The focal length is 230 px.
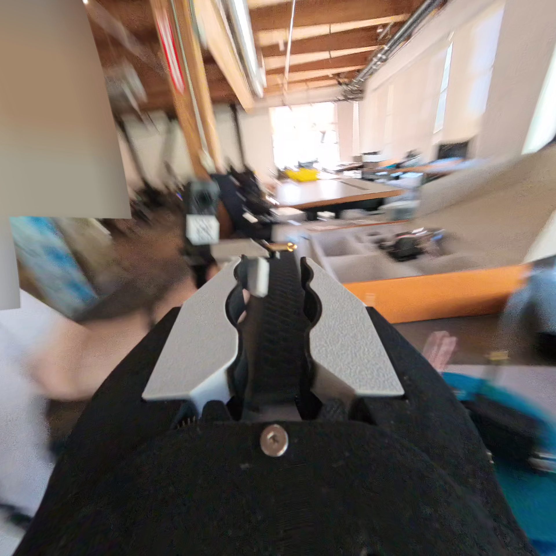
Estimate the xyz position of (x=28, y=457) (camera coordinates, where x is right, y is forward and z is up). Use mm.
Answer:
(-257, 240, -185)

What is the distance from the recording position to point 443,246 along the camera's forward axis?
0.49 metres

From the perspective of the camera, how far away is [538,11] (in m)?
2.78

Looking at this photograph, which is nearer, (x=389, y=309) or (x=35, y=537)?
(x=35, y=537)

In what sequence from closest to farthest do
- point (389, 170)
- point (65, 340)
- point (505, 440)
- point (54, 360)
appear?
point (505, 440) < point (54, 360) < point (65, 340) < point (389, 170)

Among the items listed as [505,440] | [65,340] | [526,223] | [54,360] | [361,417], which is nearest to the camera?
[361,417]

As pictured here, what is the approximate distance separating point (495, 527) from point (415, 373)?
1.22 inches

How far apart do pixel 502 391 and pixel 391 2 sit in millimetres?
6639

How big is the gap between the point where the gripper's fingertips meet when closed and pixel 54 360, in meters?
0.35

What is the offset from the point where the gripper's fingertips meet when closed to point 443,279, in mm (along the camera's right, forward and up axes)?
(252, 200, -16)

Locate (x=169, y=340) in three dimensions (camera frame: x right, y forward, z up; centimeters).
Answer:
(-3.7, 7.9, -2.1)

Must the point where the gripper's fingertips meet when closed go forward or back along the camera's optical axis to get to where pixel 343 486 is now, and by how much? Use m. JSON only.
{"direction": "back", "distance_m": 0.109}

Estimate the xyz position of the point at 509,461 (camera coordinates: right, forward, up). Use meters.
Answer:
(0.168, 0.169, -0.133)

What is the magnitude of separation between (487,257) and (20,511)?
2.207 feet

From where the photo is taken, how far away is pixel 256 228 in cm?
136.5

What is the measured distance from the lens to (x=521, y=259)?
0.36 metres

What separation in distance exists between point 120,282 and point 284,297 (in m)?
2.94

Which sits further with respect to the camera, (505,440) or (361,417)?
(505,440)

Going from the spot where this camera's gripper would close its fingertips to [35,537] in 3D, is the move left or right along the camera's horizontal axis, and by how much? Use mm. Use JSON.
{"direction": "left", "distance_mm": 41}

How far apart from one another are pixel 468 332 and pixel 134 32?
20.874 feet

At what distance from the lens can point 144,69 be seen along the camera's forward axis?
189.11 inches

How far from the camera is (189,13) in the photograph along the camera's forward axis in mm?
1926

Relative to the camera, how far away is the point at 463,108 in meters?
4.18

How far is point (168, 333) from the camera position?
8.2 centimetres

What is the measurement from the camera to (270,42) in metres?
4.87

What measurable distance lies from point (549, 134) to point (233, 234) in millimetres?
4390

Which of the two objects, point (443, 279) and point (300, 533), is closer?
point (300, 533)
